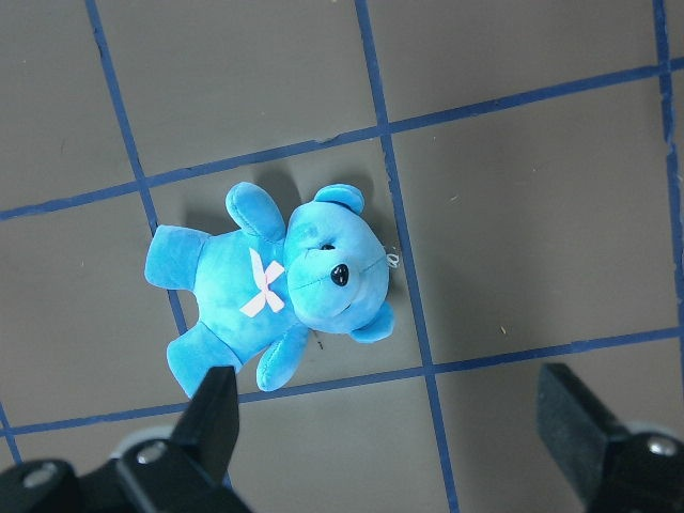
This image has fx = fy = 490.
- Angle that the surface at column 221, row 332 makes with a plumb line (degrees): 87 degrees
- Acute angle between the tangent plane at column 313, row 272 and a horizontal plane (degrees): 28 degrees
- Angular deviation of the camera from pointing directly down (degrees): 11 degrees
